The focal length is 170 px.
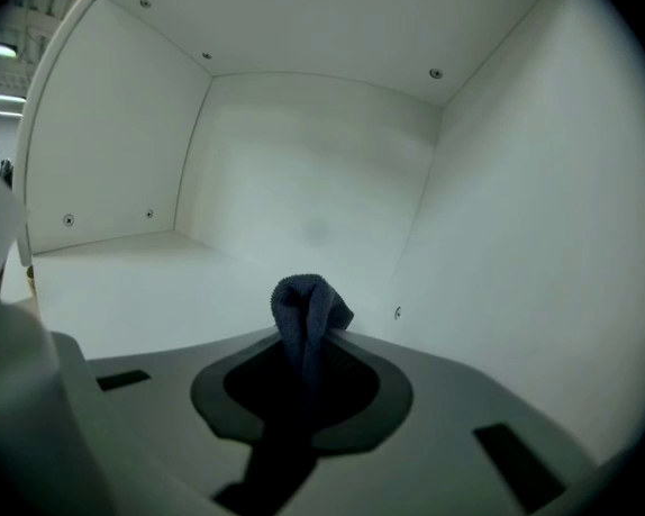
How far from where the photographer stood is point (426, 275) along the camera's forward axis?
0.476 ft

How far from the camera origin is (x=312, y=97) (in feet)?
0.58

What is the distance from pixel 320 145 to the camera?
0.638 ft

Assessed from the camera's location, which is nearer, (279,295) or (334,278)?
(279,295)

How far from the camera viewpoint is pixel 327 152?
19.6 centimetres

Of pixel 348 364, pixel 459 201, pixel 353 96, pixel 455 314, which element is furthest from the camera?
pixel 353 96

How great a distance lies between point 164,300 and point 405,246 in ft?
0.94

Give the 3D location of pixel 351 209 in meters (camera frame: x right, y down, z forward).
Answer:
(0.037, -0.062, 0.211)

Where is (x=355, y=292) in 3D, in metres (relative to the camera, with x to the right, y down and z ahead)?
(0.047, 0.049, 0.238)

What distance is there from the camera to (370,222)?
0.694ft

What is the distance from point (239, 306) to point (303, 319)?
0.398 ft

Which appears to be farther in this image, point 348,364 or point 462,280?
point 462,280

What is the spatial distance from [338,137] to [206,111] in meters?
0.24

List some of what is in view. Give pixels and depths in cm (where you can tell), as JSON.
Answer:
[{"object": "shelf floor", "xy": [144, 281]}, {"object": "dark blue cloth", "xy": [309, 308], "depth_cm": 9.6}]

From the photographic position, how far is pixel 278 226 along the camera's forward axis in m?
0.23

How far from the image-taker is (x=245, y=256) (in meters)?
0.25

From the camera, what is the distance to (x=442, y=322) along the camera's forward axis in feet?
0.35

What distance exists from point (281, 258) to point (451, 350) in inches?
8.52
